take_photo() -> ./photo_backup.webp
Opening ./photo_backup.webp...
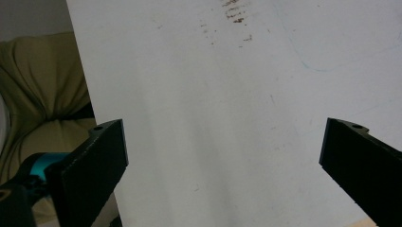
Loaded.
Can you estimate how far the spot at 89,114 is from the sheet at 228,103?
Somewhere around 37.6 centimeters.
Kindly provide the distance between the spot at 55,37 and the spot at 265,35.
That's roughly 43.9 centimeters.
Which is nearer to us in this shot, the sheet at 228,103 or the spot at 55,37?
That would be the sheet at 228,103.
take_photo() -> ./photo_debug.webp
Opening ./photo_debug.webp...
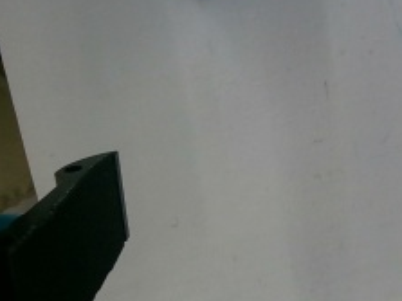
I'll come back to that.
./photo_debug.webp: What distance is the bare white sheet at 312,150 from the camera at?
About 29.5 centimeters.
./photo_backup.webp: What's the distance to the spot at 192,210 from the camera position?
Close to 25.2 centimeters.
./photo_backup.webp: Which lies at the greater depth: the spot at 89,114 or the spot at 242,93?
The spot at 89,114.
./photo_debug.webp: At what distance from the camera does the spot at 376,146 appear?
I'd say 28.8 centimeters.
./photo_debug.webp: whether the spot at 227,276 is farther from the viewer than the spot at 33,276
yes
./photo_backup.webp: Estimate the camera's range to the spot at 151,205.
Roughly 25.3 centimeters.
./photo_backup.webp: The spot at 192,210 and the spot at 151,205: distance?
About 5.2 centimeters.
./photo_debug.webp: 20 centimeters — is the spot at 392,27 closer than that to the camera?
no
